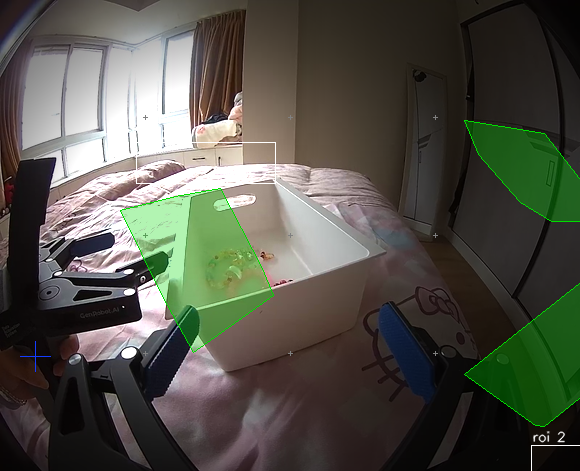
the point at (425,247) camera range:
151 cm.
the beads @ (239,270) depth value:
31 cm.
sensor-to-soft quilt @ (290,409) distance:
15 cm.
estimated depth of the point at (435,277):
27 cm.
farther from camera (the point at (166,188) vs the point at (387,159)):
The point at (387,159).
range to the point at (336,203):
54 cm.
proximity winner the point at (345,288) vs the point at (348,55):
The point at (345,288).
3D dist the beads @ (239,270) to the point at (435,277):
28 cm.
